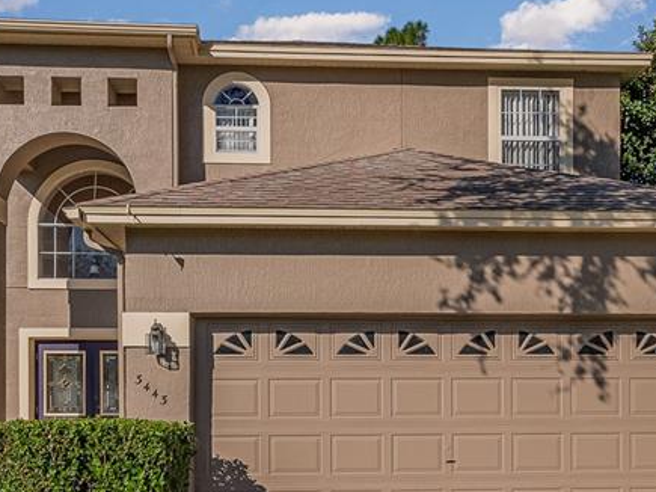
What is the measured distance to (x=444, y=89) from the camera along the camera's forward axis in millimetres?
12320

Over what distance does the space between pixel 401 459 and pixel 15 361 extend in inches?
270

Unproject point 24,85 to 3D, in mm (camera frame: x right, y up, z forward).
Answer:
(-4250, 2212, 11518)

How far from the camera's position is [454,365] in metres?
8.40

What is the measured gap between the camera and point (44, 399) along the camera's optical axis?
12.2m

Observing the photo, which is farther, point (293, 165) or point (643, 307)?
point (293, 165)

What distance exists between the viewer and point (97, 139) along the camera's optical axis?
37.3ft

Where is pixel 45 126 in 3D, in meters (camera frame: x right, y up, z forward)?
(-3.95, 1.64, 11.44)

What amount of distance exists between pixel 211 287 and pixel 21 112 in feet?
16.7

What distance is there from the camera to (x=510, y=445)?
8.31 meters

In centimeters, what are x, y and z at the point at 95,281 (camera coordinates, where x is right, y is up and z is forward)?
(-361, -58, 1242)

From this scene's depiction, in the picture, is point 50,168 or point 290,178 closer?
point 290,178

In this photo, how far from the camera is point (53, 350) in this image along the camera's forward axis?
484 inches

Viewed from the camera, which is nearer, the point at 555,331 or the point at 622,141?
the point at 555,331

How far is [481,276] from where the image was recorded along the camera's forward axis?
8.38 meters

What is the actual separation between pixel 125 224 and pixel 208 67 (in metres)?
4.66

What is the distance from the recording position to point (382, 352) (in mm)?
8362

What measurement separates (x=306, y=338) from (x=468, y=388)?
71.3 inches

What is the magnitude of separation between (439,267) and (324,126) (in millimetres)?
4470

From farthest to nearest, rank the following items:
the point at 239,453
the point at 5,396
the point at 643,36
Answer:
the point at 643,36
the point at 5,396
the point at 239,453

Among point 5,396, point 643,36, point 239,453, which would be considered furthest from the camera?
point 643,36

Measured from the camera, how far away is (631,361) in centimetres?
854

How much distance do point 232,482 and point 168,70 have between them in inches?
242
